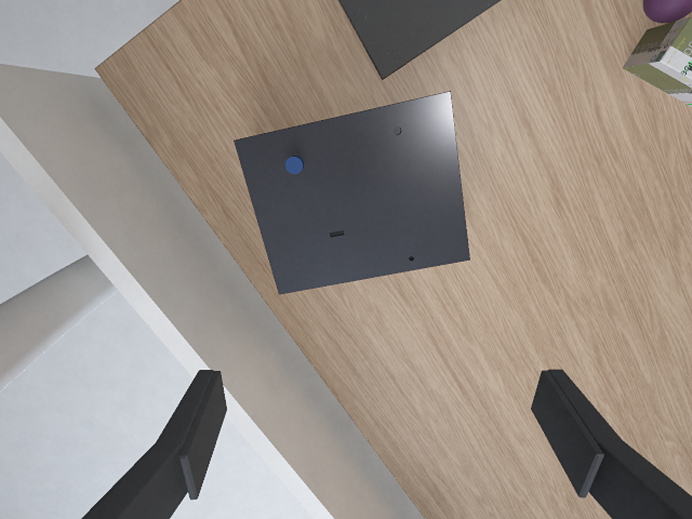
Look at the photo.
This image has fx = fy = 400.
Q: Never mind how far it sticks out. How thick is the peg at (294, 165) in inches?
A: 0.6
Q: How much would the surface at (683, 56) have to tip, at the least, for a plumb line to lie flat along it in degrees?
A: 90
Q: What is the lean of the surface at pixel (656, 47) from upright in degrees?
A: 0
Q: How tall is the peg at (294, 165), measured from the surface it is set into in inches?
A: 0.3
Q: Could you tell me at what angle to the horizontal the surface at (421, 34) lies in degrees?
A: 0
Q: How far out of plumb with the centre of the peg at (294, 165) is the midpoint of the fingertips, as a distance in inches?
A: 2.7
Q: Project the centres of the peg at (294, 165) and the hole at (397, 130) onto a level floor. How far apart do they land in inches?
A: 3.7
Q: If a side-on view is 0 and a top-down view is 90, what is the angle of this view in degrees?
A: 70
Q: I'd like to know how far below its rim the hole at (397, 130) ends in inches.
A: 0.3
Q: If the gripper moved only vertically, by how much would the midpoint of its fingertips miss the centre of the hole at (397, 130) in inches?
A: 2.4
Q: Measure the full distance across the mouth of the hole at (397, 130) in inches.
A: 0.3
